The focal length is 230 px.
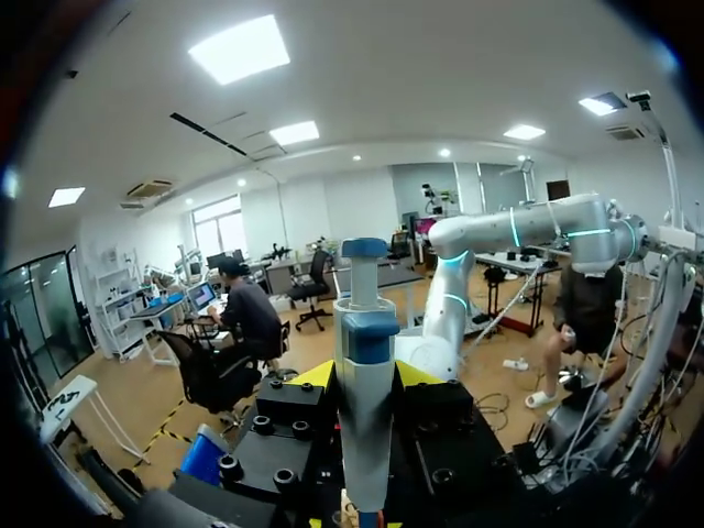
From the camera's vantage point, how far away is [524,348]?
1.768 metres

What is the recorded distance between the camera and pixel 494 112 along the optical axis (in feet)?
7.350

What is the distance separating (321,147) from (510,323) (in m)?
3.645

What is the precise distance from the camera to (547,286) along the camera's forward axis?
298.9 centimetres

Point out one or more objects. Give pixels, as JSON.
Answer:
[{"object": "pipette", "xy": [363, 330]}]

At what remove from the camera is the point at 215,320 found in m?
1.607

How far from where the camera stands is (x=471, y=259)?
0.577 metres

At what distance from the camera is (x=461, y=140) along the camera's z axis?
11.338 ft

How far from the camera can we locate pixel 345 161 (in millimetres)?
4219

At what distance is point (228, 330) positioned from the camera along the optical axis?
95.52 inches

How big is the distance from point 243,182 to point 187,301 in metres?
2.780

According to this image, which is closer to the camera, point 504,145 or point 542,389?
point 542,389

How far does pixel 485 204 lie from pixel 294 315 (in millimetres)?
5283

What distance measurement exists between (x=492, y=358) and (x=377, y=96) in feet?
9.435

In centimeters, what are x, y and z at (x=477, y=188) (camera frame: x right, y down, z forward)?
(303.9, -227.7, 532.3)

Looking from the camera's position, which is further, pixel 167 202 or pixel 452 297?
pixel 167 202

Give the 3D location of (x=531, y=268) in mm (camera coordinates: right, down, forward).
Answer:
(1553, -56, 1737)

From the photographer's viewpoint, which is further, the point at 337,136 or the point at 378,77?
the point at 337,136
